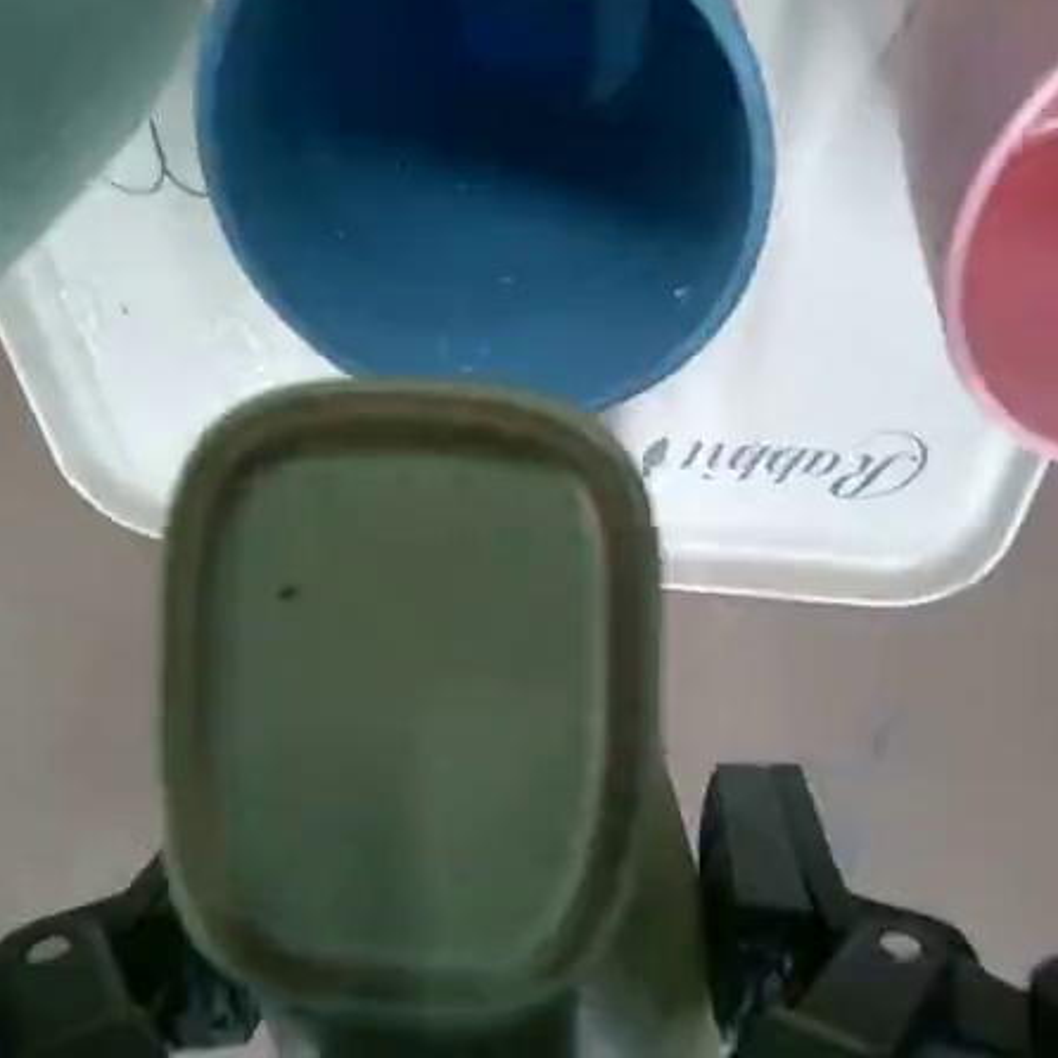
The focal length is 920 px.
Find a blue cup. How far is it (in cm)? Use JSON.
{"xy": [489, 167], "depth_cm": 19.7}
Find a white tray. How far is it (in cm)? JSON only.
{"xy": [817, 459], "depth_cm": 28.0}
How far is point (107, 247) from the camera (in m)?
0.256
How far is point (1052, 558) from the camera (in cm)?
29.9
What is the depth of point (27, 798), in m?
0.485
